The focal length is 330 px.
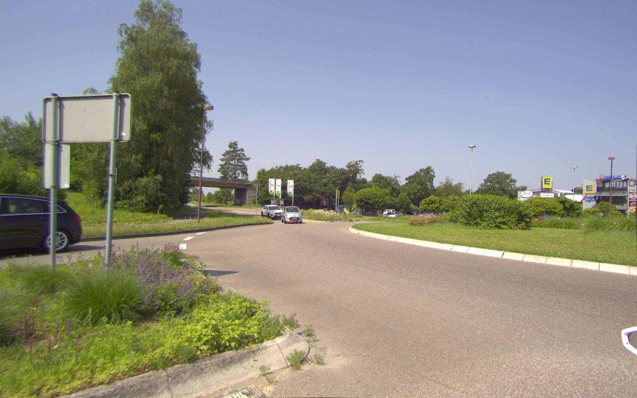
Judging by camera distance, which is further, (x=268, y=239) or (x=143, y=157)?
(x=143, y=157)

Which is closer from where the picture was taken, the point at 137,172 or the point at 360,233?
the point at 360,233

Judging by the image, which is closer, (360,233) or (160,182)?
(360,233)

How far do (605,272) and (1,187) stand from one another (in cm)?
3119

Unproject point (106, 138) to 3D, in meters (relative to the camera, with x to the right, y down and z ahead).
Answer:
(-3.42, -0.97, 5.21)

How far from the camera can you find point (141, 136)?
2834 cm

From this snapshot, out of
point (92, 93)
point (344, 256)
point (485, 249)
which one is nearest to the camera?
point (92, 93)

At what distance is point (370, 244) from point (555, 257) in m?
4.94

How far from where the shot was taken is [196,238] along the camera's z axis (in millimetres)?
12129

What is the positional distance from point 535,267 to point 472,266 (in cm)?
140

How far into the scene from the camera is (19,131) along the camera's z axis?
57617 millimetres

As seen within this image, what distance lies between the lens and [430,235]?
37.7 ft

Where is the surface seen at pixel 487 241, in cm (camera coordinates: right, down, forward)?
(520, 120, 1017)

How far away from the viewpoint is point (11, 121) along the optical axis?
56998mm

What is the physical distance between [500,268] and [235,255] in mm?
6279

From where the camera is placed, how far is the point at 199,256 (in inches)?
329

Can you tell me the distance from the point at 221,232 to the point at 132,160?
18622mm

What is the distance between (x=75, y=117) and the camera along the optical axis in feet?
18.1

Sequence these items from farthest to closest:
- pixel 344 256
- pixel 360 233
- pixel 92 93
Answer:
pixel 360 233 → pixel 344 256 → pixel 92 93

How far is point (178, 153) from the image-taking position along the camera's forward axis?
1189 inches

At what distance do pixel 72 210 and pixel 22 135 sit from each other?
63.7m

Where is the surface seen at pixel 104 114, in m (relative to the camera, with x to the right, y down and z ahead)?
(-3.58, -1.38, 5.40)

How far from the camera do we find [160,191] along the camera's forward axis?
2949 centimetres
